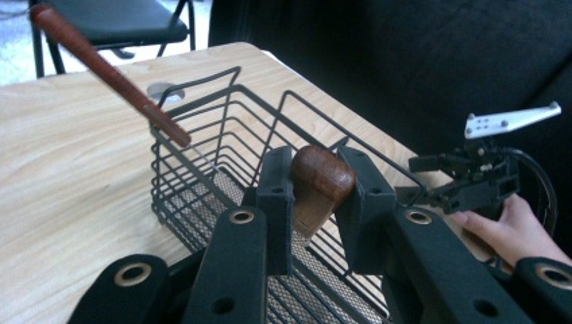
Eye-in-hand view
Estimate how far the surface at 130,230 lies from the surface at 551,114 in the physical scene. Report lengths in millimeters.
423
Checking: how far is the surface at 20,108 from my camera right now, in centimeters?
31.2
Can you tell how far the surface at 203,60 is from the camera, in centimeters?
49.3
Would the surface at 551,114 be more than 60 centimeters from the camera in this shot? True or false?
False
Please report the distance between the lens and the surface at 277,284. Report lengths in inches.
10.2
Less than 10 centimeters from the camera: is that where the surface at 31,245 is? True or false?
False
